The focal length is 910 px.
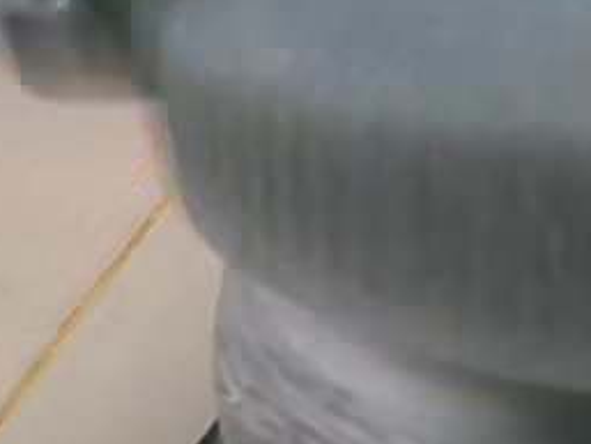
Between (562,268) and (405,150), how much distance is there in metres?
0.012

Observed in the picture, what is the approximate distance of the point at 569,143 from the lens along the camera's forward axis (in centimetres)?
5.6

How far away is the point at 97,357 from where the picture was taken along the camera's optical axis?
374 mm

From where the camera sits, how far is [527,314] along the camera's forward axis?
0.175ft

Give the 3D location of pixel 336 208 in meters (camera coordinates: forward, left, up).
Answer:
(0.057, -0.003, 0.001)

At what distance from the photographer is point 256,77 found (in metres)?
0.059

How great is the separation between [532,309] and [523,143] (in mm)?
11

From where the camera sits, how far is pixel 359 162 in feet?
0.187

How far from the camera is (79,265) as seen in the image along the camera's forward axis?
0.438 meters

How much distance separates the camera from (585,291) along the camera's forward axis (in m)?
0.054

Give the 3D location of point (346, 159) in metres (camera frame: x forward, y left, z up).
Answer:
(0.057, -0.003, 0.004)

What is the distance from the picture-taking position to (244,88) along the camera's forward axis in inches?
2.35

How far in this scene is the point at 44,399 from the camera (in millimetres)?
354

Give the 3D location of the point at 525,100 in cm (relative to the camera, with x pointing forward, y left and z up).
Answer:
(5.8, -1.5, 0.8)
